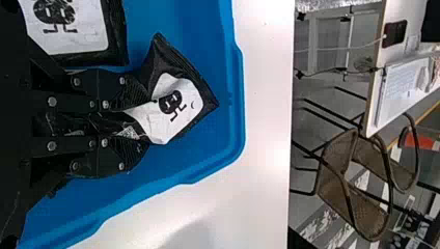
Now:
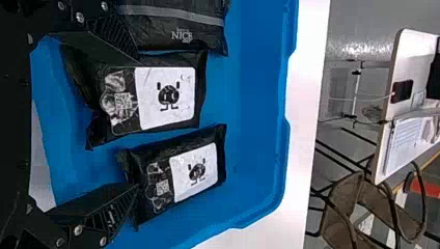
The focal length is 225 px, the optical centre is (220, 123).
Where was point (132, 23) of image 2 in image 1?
out of view
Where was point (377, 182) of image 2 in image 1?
[368, 134]
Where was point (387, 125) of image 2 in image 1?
[378, 72]
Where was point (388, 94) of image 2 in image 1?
[379, 38]
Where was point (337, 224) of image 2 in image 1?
[332, 182]
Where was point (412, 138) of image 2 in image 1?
[405, 87]
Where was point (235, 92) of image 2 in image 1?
[175, 22]
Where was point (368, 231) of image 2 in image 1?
[364, 187]
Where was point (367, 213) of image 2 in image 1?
[363, 170]
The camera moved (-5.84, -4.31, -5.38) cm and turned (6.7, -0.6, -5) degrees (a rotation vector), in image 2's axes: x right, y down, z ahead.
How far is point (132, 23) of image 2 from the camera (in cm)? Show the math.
In image 1: out of view, so can't triangulate
Depth ≈ 20.0 cm
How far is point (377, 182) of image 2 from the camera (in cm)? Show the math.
In image 1: (368, 134)
Lens distortion: small
Without the rotation = (368, 134) rotated by (-6.7, 0.6, 5) degrees = (371, 174)
Parallax in y = 174 − 182 = -8 px, too small to triangulate
Depth ≈ 90.9 cm
